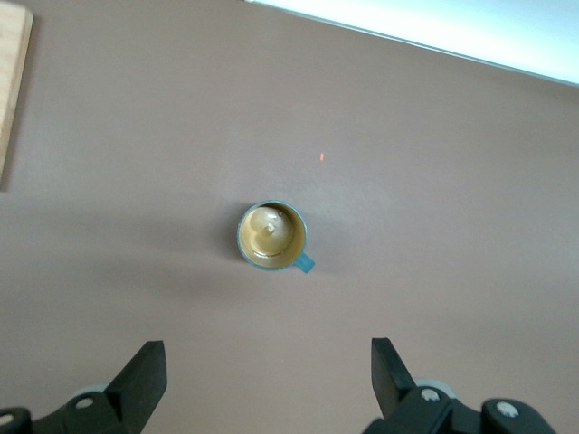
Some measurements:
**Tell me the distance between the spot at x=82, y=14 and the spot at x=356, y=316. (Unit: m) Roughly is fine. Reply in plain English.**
Approximately 0.56 m.

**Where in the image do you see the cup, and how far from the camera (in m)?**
x=272, y=235, 0.49 m

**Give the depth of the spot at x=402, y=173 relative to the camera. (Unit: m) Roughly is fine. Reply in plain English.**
Estimated at 0.52 m.

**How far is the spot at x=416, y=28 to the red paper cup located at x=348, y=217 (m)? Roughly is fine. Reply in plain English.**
I'd need a view that shows the red paper cup, and this one doesn't.

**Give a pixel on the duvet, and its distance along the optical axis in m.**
I don't see any duvet in this image.

